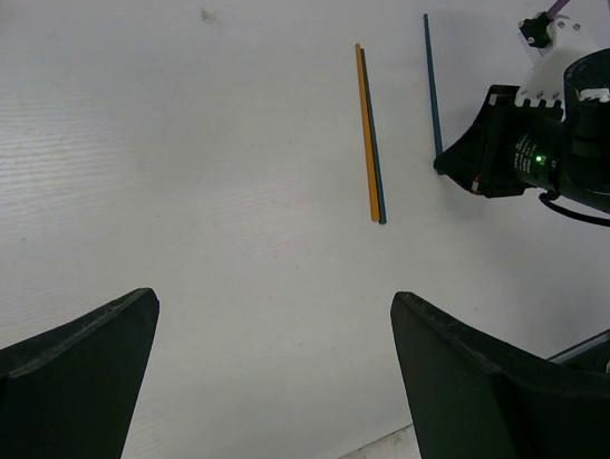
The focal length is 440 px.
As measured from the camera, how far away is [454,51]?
52.6 centimetres

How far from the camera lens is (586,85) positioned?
29.0cm

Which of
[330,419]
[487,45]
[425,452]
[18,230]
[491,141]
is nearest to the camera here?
[425,452]

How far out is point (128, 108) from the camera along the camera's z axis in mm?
364

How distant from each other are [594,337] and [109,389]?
667 mm

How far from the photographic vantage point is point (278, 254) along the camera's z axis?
0.41 m

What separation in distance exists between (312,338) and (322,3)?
1.109 ft

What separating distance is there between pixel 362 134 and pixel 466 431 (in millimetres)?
400

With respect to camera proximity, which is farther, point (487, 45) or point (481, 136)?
point (487, 45)

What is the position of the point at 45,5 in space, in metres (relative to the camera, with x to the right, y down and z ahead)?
(-0.207, -0.178, 0.344)

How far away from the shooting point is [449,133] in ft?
1.68

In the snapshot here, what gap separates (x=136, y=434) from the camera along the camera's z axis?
0.34m

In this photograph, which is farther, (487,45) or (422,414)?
(487,45)

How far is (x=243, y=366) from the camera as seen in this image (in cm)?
38.6

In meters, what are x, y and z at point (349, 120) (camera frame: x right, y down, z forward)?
(0.046, -0.112, 0.456)

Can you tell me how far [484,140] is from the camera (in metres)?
0.40

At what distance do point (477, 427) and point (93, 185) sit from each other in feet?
1.12

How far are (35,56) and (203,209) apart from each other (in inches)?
6.94

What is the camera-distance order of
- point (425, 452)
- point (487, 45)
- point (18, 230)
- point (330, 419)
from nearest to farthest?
point (425, 452) → point (18, 230) → point (330, 419) → point (487, 45)

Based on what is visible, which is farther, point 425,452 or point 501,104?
point 501,104

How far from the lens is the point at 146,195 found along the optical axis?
14.33 inches

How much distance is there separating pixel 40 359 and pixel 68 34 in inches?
13.88

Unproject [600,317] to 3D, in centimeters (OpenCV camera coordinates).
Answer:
(40.7, 12.2, 60.3)
